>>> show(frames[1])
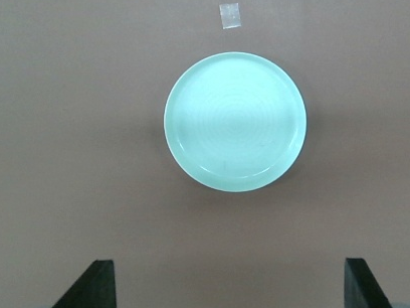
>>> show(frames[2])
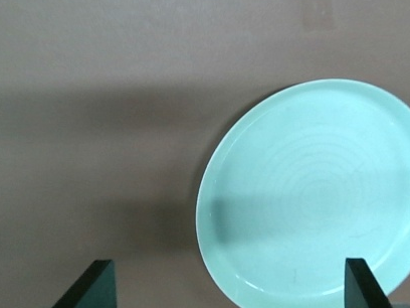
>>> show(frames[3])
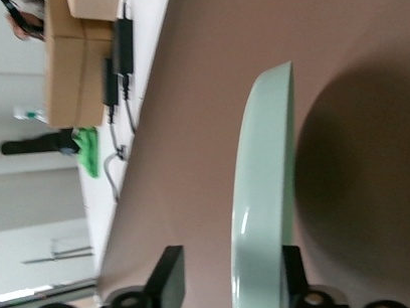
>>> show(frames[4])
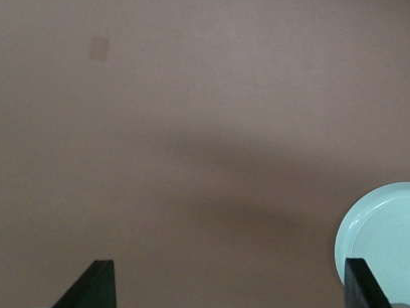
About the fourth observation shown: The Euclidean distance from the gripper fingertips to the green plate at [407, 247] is 38 centimeters.
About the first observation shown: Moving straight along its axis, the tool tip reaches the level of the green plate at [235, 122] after 36 centimeters.
